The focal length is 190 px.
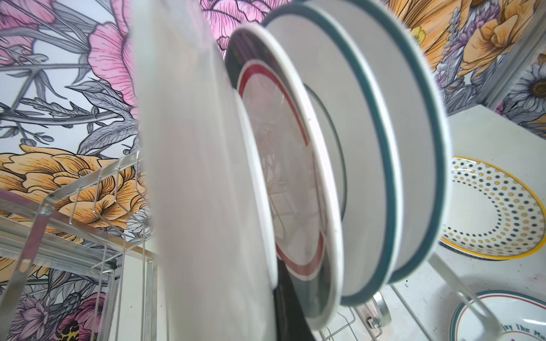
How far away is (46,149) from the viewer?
30.7cm

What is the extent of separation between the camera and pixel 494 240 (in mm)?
345

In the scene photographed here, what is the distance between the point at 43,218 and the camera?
20.7cm

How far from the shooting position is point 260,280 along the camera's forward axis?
0.260 feet

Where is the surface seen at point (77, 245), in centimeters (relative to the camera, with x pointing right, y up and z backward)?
(-45.9, -18.4, -46.7)

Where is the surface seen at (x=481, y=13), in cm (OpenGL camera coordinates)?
(43.6, 28.5, -38.8)

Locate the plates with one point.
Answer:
(368,148)

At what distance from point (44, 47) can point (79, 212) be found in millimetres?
318

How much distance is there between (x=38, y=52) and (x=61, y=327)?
512 millimetres

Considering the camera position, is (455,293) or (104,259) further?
(104,259)

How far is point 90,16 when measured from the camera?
0.23m

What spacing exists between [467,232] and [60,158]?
74.0 centimetres

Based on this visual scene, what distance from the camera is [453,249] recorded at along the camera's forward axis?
0.34 m

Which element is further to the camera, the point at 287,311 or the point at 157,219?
the point at 157,219

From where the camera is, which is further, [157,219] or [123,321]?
[123,321]

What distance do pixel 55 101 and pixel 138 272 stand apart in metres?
0.41

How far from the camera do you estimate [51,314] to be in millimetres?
404

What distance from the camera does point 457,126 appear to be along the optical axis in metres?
0.54
